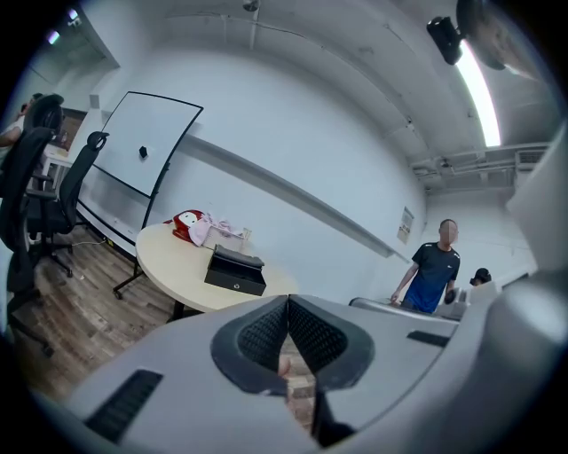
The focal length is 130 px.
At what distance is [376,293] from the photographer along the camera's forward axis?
1844mm

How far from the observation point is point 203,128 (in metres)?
0.978

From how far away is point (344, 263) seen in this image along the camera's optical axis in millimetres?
1611

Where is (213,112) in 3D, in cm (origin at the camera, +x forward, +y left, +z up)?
(98.0, 71.3, 113.6)

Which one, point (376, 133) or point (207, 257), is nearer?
point (207, 257)

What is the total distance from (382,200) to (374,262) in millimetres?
902

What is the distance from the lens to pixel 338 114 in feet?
4.305

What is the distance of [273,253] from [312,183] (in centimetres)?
82.1

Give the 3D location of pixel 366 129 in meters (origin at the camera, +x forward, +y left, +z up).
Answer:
(1.430, -1.096, 1.334)

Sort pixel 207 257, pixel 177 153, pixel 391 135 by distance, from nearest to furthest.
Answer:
1. pixel 207 257
2. pixel 177 153
3. pixel 391 135

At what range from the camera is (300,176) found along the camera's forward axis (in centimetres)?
125.0

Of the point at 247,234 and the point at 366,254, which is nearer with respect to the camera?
the point at 247,234

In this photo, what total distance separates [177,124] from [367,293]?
10.216 feet

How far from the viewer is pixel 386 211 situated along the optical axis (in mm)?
1580

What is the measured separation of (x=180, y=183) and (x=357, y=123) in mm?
2217

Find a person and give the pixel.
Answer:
(432, 274)

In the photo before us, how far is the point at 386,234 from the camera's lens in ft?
5.248

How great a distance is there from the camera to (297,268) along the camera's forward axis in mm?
1453
